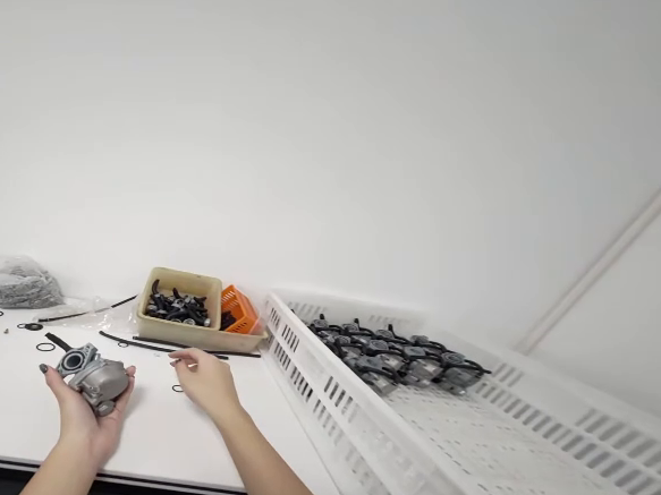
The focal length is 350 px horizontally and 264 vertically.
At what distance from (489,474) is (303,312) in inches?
17.41

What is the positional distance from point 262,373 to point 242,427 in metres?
0.318

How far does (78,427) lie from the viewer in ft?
0.822

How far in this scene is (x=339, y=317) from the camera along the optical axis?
2.885 ft

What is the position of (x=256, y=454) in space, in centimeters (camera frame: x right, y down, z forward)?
(-5.6, 25.6, 30.3)

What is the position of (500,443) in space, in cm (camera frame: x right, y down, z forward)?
(25.4, 40.4, 64.6)

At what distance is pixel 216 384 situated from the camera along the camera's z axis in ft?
1.170

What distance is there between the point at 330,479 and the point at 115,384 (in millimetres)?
284

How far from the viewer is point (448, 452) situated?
555 millimetres

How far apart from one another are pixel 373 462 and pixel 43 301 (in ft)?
2.038

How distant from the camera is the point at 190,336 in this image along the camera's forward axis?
58.8 cm

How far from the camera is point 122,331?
21.73 inches

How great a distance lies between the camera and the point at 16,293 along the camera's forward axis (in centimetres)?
48.2

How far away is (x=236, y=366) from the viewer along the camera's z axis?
67.7 cm

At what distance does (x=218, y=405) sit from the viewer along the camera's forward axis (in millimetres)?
332

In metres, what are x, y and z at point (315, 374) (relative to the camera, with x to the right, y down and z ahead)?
(-0.012, 0.239, 0.517)

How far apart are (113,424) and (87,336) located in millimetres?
295
